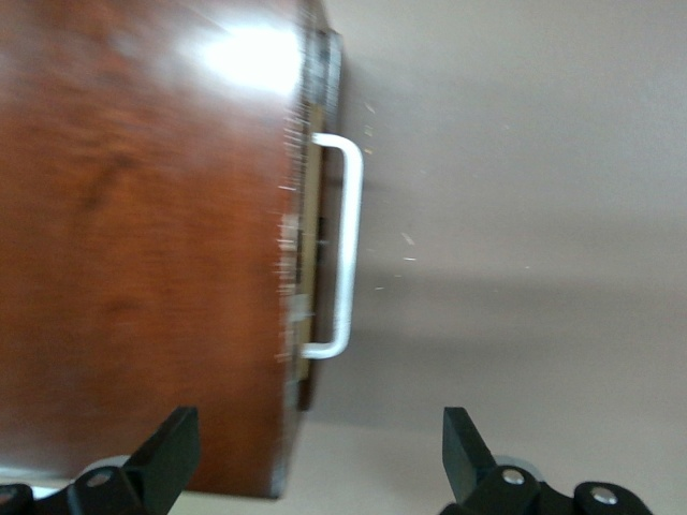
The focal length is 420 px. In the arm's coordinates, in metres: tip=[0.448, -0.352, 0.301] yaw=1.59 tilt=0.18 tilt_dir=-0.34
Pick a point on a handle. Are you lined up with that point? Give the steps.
Handle: at (346, 247)
Going straight down, the gripper lands at: (347, 285)
Error right in the image ≈ 0.000 m
Error up in the image ≈ 0.029 m
Image right, in the arm's axes = (cos(yaw), sin(yaw)) = (cos(1.59), sin(1.59)) = (-0.019, 1.000)
Image up, in the arm's axes = (-sin(yaw), cos(yaw)) = (-1.000, -0.019)
Move = error right · image right + error up · image up = 0.000 · (-0.019, 1.000) + 0.029 · (-1.000, -0.019) = (-0.029, -0.001) m
Goal = tip + move = (0.448, -0.352) + (-0.029, -0.001) = (0.419, -0.353) m
Distance to move = √((-0.029)² + (-0.001)²) = 0.029 m
Lined up (within 0.02 m)? 0.029 ≥ 0.02, so no
